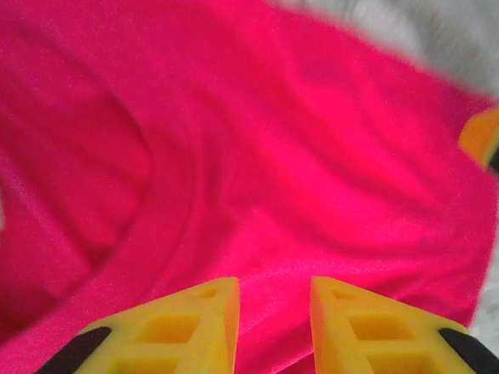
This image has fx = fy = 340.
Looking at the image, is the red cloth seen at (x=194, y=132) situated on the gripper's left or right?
The red cloth seen at (x=194, y=132)? left.

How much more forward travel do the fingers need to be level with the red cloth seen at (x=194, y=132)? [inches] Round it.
4 inches.

